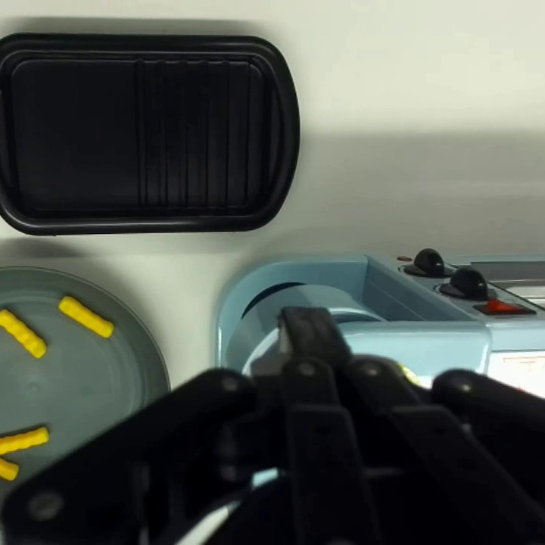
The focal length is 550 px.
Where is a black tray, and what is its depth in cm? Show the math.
Position in the image: (135, 127)
Edges: (136, 35), (136, 231)
Span in pixels = 231 − 35 = 196 px
Real span ≈ 15.5 cm
Depth = focal length × real span / span in pixels = 550 × 15.5 / 196 = 43.5 cm
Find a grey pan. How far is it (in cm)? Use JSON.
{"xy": [72, 390], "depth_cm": 52.6}
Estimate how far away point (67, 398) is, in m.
0.53
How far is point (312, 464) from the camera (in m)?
0.09
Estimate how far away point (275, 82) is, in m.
0.45
